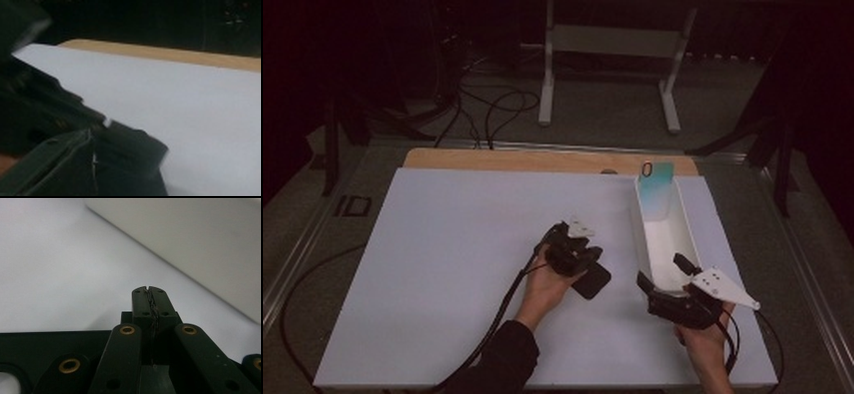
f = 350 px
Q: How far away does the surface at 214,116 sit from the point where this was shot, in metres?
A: 0.36
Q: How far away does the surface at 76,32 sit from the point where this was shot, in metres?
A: 1.65
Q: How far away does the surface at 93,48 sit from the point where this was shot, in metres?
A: 0.69
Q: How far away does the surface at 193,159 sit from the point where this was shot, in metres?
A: 0.30
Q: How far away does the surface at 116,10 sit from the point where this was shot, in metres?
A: 1.69
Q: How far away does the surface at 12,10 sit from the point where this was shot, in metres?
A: 0.18
